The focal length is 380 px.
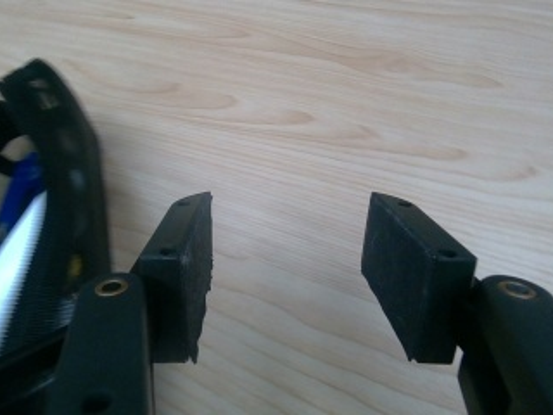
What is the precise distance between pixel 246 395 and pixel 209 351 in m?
0.023

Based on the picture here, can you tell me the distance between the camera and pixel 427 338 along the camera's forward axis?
0.079 meters

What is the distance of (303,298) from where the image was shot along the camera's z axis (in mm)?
170

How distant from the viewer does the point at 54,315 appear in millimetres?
113

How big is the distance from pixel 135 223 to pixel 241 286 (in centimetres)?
6.7

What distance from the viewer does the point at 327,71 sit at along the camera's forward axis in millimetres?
242

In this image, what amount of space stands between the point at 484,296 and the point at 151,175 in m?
0.180

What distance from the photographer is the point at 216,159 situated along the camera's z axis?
0.212m

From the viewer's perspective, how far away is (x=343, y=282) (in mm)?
173

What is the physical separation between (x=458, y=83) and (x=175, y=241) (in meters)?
0.215

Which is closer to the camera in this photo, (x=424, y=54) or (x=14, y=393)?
(x=14, y=393)

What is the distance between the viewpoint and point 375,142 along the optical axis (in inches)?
8.33

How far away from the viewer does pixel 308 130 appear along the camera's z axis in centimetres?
21.9

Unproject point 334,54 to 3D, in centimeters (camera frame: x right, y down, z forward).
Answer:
(3.8, -10.1, 24.9)

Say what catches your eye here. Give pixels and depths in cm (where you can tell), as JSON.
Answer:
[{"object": "black mesh pouch", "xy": [59, 173]}, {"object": "table", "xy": [403, 95], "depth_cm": 22.7}]

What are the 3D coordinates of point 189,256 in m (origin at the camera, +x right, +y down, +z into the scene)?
(-0.019, 0.010, 0.079)

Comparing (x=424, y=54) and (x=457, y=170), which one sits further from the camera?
(x=424, y=54)

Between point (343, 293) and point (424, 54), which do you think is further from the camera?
point (424, 54)
